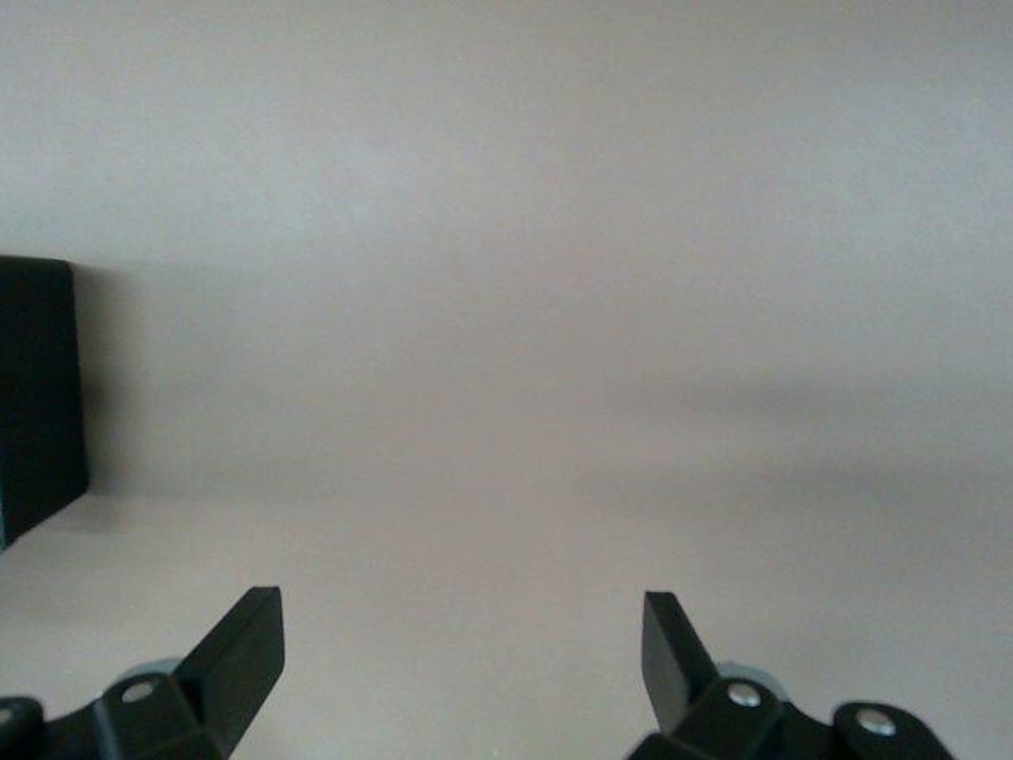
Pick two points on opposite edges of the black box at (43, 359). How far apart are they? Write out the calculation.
Physical size ~ 22.0 cm
Opposite edges: (43, 260), (43, 520)
Size in the image = 520 - 260 = 260 px
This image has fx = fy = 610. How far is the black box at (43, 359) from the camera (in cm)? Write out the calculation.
Depth = focal length * physical size / size in the image = 610 * 22.0 / 260 = 51.6 cm
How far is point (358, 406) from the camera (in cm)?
54.3
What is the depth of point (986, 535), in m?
0.52
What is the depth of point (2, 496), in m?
0.47
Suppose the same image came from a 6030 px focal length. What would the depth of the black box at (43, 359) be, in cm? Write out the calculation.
Depth = focal length * physical size / size in the image = 6030 * 22.0 / 260 = 510.2 cm
